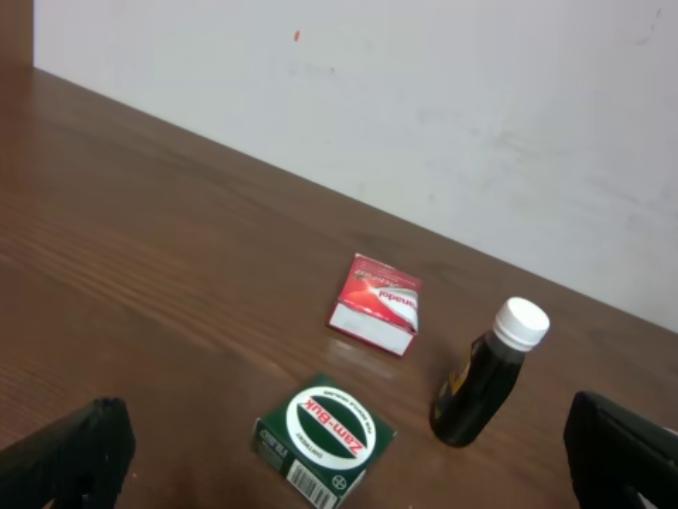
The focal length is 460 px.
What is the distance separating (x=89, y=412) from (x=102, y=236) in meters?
0.341

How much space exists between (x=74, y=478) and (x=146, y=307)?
0.903 ft

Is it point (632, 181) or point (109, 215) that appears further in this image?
point (632, 181)

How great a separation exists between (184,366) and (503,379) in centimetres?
20.7

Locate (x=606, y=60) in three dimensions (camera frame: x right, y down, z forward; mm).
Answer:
(279, -203, 474)

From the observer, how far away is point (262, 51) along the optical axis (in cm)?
54.9

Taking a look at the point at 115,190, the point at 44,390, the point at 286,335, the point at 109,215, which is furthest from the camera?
the point at 115,190

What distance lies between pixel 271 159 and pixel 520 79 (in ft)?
1.037

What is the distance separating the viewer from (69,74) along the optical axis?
62.1 cm

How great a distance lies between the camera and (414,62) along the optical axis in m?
0.516

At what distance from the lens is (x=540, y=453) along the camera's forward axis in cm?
34.4

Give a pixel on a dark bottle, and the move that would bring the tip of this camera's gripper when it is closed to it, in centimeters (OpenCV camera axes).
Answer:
(488, 375), offset (9.6, 4.3, 19.7)

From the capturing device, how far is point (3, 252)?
331mm

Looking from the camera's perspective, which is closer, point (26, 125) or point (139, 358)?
point (139, 358)

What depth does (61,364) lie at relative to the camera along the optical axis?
0.274 meters

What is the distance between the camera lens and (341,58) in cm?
53.1

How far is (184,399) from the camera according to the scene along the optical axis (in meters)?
0.281

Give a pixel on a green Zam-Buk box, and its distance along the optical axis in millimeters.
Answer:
(324, 441), 256 millimeters

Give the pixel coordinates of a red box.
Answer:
[376, 300]

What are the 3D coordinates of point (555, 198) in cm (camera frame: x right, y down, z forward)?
(26.2, -6.7, 55.2)
